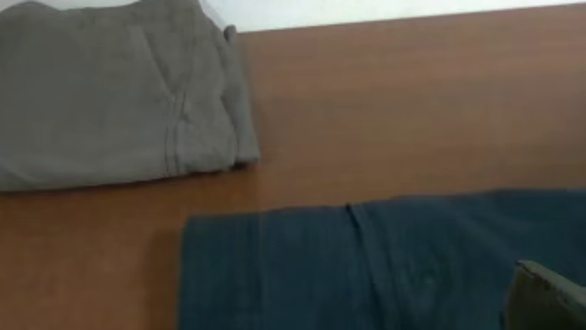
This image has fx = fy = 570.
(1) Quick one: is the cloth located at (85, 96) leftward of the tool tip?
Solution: Yes.
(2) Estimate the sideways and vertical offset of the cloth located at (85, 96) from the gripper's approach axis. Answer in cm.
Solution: left by 12.2, then down by 13.0
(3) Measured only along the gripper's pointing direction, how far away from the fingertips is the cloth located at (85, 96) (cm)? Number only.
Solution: 34.3
